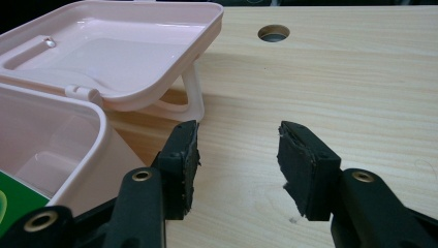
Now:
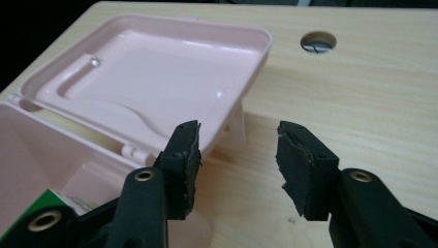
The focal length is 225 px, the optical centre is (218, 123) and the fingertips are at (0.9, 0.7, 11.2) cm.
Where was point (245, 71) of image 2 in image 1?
[194, 35]
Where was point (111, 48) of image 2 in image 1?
[69, 32]
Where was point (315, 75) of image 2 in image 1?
[271, 59]
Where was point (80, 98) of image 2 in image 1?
[30, 70]
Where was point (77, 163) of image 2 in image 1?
[30, 152]
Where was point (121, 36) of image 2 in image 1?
[81, 23]
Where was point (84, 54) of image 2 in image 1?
[38, 35]
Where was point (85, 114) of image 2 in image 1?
[34, 80]
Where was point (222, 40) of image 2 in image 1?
[179, 19]
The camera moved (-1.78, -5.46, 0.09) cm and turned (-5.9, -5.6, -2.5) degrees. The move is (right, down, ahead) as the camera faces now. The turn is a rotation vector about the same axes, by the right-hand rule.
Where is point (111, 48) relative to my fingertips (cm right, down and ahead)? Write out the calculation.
Match in image 1: (69, 32)
Lens distortion: small
Corrected for the turn = (69, 32) rotated by (5.9, 5.6, 2.5) degrees = (97, 4)
Parallax in y = 4 − 48 = -44 px
Pixels from centre = 4 − 123 = -119 px
Depth = (focal length × move down − pixels from centre × move ahead) / parallax = (225 × (-5.46) − (-119) × 0.09) / (-44) = (-1228.5 − (-10.71)) / (-44) = -1217.79 / (-44) = 27.7 cm
Right of the camera ≈ -13.3 cm
Down from the camera ≈ -9.4 cm
Offset = (right, down, depth) − fingertips = (-13.3, -9.4, 27.7) − (0.9, 0.7, 11.2) = (-14.2, -10.1, 16.5) cm
If I closed now, would that point be between the fingertips? no
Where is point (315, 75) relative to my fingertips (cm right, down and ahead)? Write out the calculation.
Match in image 1: (271, 59)
Lens distortion: small
Corrected for the turn = (271, 59) rotated by (5.9, 5.6, 2.5) degrees = (301, 34)
Parallax in y = 34 − 75 = -41 px
Pixels from centre = 34 − 123 = -89 px
Depth = (focal length × move down − pixels from centre × move ahead) / parallax = (225 × (-5.46) − (-89) × 0.09) / (-41) = (-1228.5 − (-8.01)) / (-41) = -1220.49 / (-41) = 29.8 cm
Right of the camera = (x − centre x) × depth / focal length = (315 − 218) × 29.8 / 225 = 12.8 cm
Down from the camera = (y − centre y) × depth / focal length = (75 − 123) × 29.8 / 225 = -6.4 cm
Offset = (right, down, depth) − fingertips = (12.8, -6.4, 29.8) − (0.9, 0.7, 11.2) = (11.9, -7.1, 18.6) cm
If I closed now, would that point be between the fingertips? no
